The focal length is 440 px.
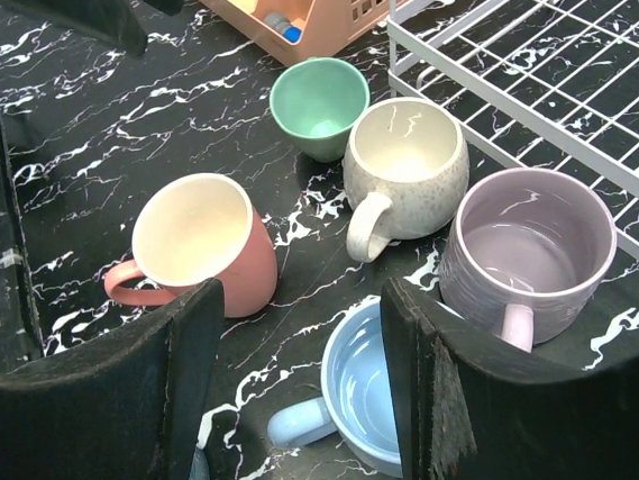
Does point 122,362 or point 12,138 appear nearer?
point 122,362

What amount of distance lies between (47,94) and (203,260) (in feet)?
1.273

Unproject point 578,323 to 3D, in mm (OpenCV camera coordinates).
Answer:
(186, 60, 312)

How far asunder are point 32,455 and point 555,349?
32.6 centimetres

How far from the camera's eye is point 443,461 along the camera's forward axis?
3.43 inches

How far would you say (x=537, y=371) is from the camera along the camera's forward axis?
66mm

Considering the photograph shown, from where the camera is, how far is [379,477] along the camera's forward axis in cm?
29.0

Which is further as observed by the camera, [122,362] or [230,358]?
[230,358]

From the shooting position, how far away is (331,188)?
40.4 centimetres

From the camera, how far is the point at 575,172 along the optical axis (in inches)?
14.46

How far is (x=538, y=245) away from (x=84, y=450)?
1.108 feet

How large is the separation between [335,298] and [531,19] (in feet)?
1.207

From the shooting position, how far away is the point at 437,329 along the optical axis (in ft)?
0.310

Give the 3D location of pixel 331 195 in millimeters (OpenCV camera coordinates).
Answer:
(11, -41, 401)

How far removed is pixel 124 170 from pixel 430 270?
0.327 m

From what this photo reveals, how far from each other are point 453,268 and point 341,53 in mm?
307

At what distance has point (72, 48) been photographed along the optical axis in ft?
1.911

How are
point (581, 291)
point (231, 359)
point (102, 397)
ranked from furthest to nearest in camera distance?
1. point (231, 359)
2. point (581, 291)
3. point (102, 397)

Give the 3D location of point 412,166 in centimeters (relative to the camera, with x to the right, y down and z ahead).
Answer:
(7.3, -5.7, 34.3)

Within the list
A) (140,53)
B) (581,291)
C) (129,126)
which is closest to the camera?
(140,53)

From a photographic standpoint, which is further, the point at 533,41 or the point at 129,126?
the point at 129,126

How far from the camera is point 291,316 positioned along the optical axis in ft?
1.161

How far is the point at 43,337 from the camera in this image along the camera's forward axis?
385mm
